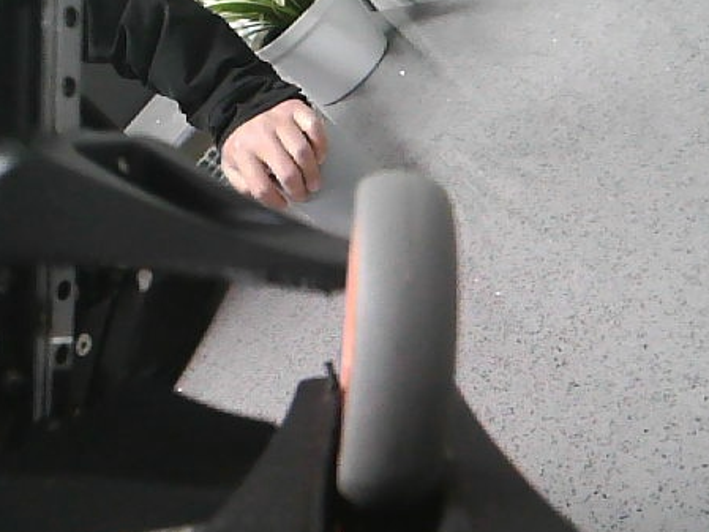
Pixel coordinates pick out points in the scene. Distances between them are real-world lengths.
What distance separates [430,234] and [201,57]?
0.706m

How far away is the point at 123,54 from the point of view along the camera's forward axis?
2.464ft

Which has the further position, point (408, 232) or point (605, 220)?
point (605, 220)

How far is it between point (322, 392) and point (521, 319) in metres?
0.452

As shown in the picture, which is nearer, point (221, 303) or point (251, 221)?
point (251, 221)

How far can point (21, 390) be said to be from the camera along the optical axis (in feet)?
0.590

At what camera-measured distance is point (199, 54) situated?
0.740m

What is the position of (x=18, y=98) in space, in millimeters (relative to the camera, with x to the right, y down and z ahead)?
(-71, -36, 165)

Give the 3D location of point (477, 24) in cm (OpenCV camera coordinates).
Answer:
(15.4, -30.2, 95.2)

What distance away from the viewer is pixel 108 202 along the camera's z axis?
0.161m

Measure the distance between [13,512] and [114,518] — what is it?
23mm

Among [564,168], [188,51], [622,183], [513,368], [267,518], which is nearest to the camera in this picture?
[267,518]

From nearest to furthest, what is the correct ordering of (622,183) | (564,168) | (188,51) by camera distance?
(622,183) < (564,168) < (188,51)

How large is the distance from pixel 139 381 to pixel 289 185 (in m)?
0.503

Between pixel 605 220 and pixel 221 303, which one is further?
pixel 221 303

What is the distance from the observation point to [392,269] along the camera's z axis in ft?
0.257

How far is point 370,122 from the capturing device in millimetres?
997

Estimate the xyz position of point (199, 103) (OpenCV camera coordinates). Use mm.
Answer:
(-151, -159, 752)

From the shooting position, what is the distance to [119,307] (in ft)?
0.759

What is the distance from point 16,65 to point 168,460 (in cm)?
9.2

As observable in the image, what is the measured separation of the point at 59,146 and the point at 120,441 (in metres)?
0.069

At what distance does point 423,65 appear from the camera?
39.13 inches

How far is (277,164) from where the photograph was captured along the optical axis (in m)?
0.689
